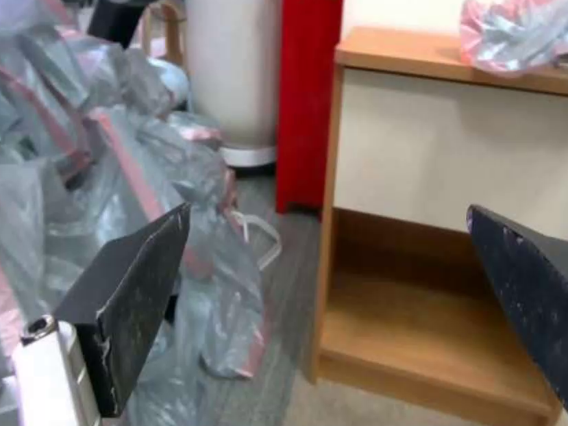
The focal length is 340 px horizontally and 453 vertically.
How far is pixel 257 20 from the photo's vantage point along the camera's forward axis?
3.241 ft

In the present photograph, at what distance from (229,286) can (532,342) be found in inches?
24.78

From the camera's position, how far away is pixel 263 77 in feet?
3.476

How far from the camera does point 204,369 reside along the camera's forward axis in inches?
24.26

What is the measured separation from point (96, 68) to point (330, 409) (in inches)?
31.06

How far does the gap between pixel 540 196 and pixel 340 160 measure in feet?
0.811

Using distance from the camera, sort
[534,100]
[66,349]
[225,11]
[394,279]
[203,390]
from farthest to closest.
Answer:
1. [225,11]
2. [394,279]
3. [203,390]
4. [534,100]
5. [66,349]

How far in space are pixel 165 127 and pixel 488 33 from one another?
0.739 meters

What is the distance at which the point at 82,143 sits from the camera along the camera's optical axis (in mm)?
662

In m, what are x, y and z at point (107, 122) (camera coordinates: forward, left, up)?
(0.608, 0.314, 0.121)

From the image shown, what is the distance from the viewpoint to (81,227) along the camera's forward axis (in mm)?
555

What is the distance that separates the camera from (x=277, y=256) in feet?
2.893

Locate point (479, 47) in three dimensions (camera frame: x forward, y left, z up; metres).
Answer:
(0.372, -0.224, 0.142)

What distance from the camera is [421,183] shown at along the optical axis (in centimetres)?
43.3

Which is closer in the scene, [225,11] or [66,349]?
[66,349]

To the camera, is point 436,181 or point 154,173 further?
point 154,173

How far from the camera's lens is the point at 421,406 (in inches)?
22.67
